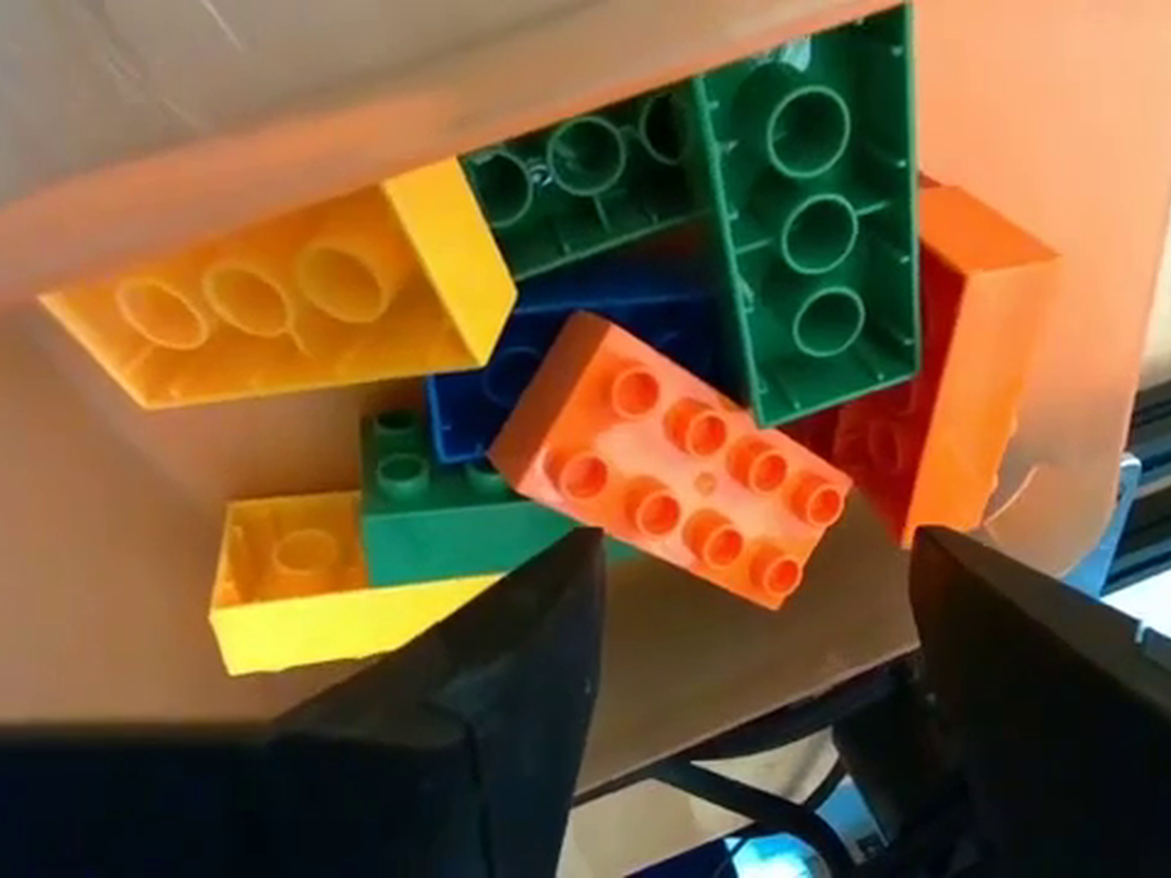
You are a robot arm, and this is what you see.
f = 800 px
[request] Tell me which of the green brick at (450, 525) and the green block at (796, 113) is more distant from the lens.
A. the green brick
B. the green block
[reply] A
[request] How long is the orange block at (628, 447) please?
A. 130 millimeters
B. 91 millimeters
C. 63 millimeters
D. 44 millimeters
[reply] C
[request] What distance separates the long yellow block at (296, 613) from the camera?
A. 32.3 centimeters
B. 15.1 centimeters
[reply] B
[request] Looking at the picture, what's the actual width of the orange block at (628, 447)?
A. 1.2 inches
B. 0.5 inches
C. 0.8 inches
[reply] A
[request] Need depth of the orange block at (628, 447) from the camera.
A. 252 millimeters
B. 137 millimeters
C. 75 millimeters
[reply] B
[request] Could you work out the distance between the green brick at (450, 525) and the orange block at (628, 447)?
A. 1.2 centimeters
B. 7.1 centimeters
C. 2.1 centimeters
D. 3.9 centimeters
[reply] D
